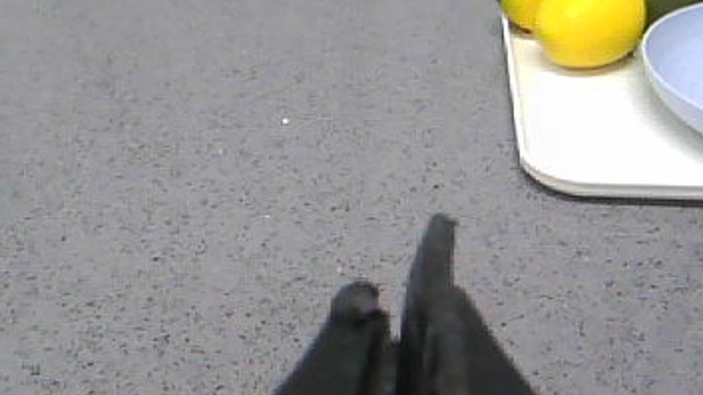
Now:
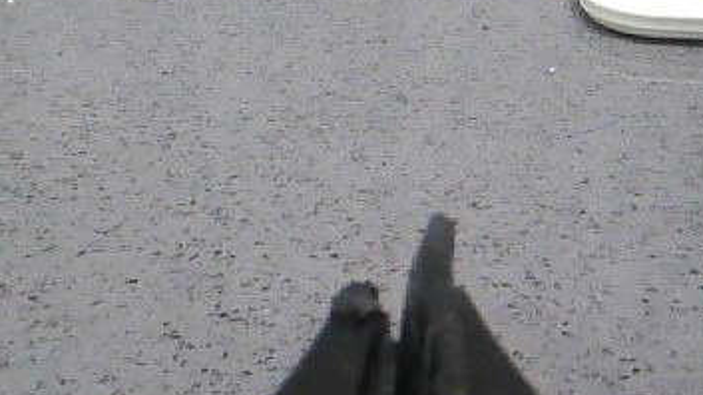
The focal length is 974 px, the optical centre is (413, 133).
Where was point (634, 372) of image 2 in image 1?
out of view
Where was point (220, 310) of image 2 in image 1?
out of view
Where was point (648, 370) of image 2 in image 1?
out of view
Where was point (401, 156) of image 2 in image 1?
hidden
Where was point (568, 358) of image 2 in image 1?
out of view
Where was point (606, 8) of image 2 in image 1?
[540, 171]
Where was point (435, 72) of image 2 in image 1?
[390, 246]
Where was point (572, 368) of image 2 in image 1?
out of view
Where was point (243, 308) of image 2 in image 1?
out of view
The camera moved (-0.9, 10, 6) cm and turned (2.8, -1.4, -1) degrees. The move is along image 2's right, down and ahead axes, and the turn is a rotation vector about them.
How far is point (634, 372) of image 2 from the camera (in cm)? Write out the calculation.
Match in image 1: out of view, so can't triangulate
Depth ≈ 23.3 cm
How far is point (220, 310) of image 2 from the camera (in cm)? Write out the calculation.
Match in image 1: out of view, so can't triangulate
Depth ≈ 25.0 cm
